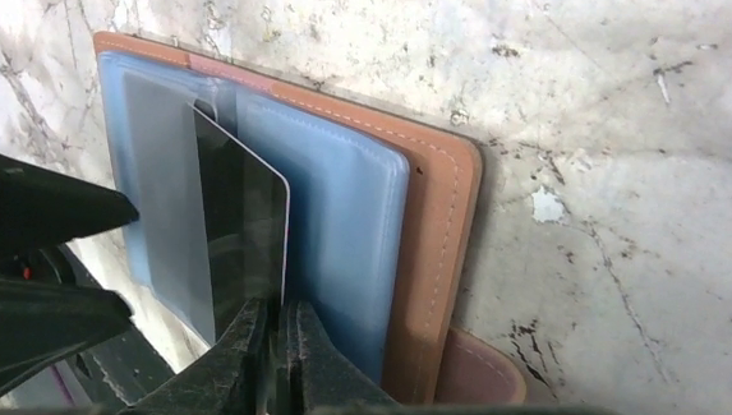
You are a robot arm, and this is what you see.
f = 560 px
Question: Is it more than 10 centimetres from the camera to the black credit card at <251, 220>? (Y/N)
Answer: Y

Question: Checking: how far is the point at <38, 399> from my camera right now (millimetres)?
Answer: About 435 millimetres

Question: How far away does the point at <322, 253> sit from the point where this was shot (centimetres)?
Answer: About 13.0 centimetres

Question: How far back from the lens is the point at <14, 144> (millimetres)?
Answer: About 358 millimetres

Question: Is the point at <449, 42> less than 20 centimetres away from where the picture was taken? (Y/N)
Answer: Y

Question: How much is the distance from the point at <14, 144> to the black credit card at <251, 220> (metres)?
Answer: About 0.304 metres

